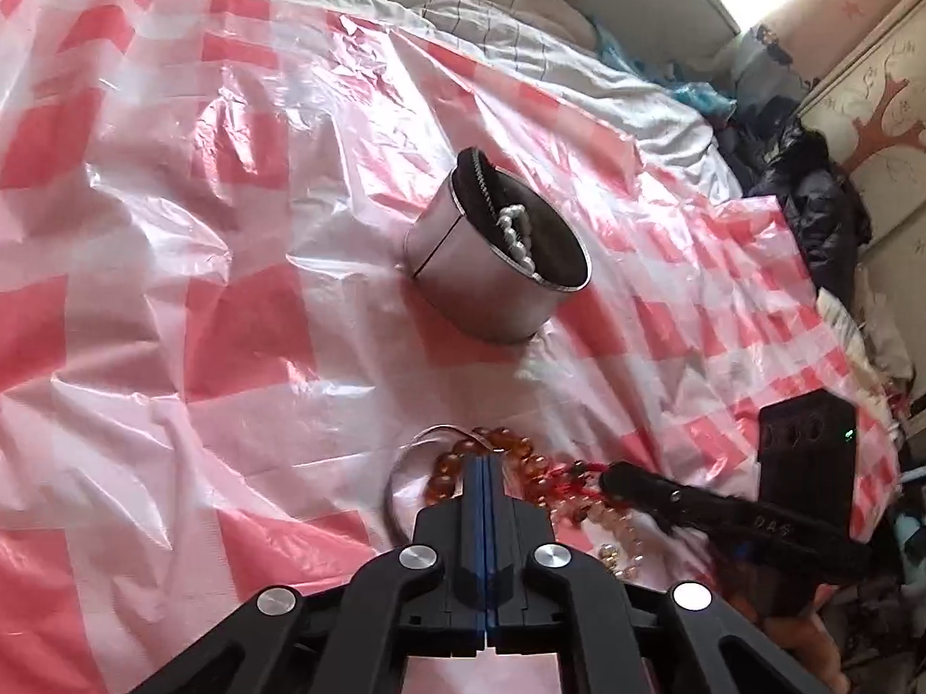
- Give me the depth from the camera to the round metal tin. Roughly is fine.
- Around 22 centimetres.
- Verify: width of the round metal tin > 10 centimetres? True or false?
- false
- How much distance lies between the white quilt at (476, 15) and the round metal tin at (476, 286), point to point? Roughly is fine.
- It's about 62 centimetres.
